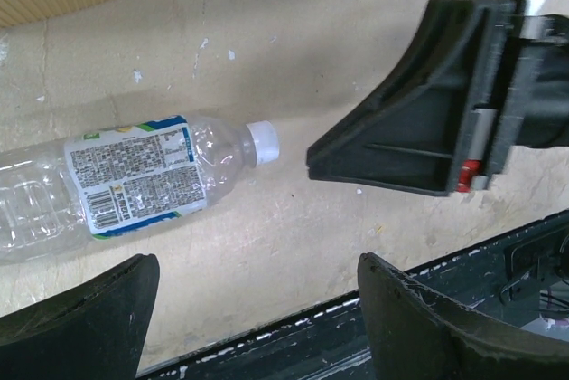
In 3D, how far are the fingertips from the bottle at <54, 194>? 6.1 inches
